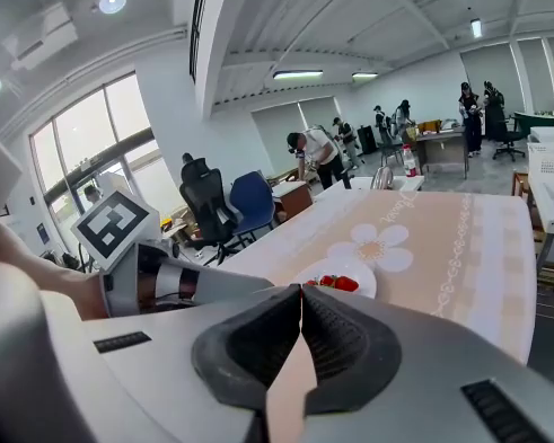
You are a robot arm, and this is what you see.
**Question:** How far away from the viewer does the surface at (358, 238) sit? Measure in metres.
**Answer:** 0.359 metres

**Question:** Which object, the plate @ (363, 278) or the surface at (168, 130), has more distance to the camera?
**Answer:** The surface at (168, 130)

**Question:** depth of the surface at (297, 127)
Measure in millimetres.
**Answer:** 4238 millimetres

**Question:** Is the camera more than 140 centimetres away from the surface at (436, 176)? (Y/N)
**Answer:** Y

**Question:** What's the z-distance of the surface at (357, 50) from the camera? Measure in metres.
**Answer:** 2.321 metres

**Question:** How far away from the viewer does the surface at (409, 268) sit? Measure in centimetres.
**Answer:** 22.7 centimetres

